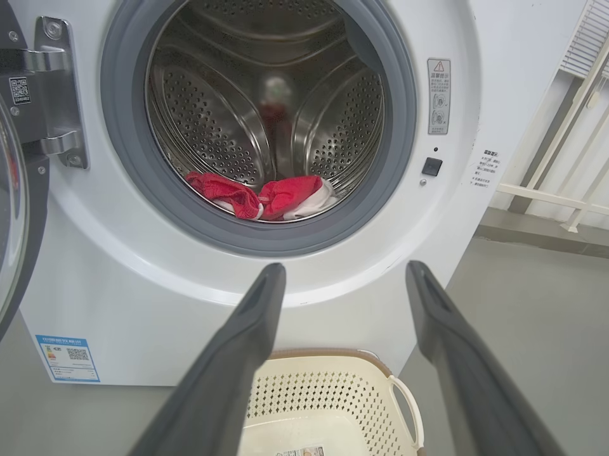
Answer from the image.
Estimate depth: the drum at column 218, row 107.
Approx. 0.608 metres
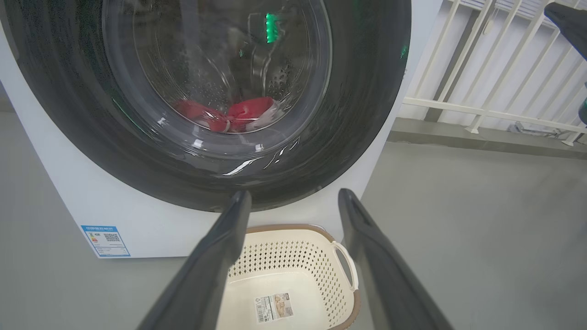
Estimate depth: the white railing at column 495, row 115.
Approx. 1.332 metres
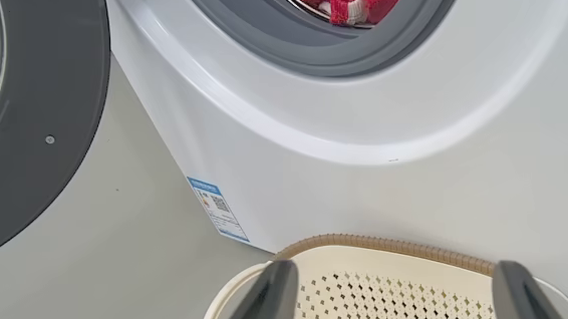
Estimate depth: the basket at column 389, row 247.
Approx. 0.466 metres
